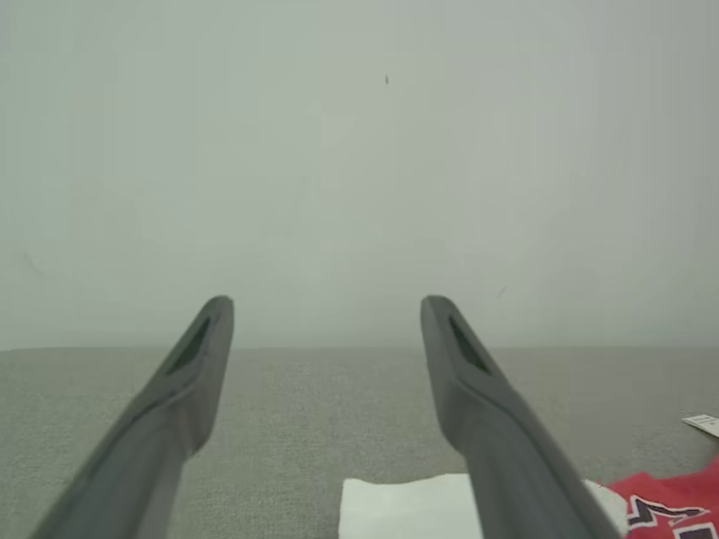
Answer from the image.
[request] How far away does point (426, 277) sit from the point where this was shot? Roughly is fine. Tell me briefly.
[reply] Point (426, 277) lies at roughly 58 centimetres from the camera.
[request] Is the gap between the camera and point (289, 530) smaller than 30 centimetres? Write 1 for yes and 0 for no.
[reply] 1
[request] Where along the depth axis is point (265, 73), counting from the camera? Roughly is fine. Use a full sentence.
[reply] From the look of it, point (265, 73) is 48 centimetres from the camera.
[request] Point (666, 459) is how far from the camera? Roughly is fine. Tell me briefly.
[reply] The scene depth at point (666, 459) is 31 centimetres.
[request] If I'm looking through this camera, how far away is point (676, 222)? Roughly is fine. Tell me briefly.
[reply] Along the camera's viewing axis, point (676, 222) is 61 centimetres out.
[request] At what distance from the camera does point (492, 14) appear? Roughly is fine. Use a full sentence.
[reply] The distance between the camera and point (492, 14) comes out to 49 centimetres.
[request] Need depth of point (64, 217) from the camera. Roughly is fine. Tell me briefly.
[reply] Point (64, 217) sits 49 centimetres from the camera.
